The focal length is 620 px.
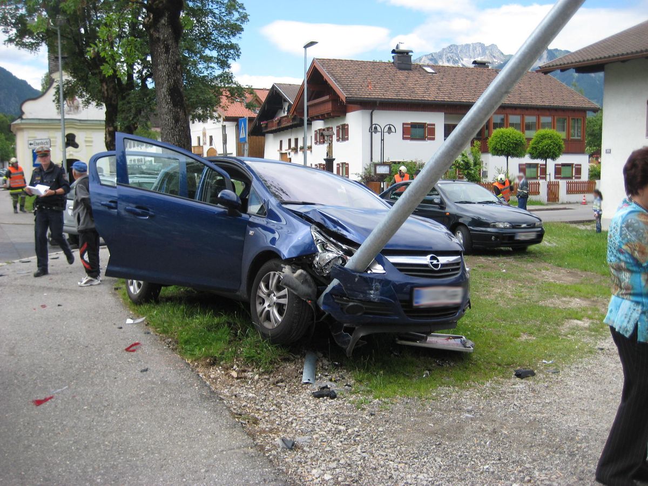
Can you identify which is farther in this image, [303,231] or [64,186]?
[64,186]

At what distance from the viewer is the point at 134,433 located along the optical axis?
13.0 ft

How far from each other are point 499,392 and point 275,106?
55285mm

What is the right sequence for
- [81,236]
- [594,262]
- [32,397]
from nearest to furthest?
[32,397], [81,236], [594,262]

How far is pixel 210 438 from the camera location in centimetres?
389

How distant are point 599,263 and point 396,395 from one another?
8299mm

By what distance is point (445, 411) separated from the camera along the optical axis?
4.43 meters

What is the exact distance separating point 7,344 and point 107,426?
240 centimetres

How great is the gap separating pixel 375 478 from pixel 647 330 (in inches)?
64.0

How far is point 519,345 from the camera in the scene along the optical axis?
6105 millimetres

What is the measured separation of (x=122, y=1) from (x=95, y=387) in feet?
31.1

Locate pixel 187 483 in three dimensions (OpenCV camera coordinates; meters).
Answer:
(-0.73, 1.28, 3.32)

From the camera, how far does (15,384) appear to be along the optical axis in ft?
15.9

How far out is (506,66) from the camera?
3.56 metres

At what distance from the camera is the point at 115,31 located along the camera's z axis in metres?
12.4

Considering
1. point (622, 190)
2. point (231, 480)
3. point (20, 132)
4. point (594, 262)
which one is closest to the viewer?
point (231, 480)

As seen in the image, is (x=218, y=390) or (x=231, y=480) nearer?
(x=231, y=480)

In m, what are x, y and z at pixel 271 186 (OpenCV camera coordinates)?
(-0.51, -0.54, 6.00)

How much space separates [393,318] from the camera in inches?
191

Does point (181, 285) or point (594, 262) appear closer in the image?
point (181, 285)

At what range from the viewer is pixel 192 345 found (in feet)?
18.4

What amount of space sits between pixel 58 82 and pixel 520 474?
43.1 m

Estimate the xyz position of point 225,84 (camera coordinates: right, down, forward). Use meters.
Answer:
(-5.51, -8.87, 34.81)
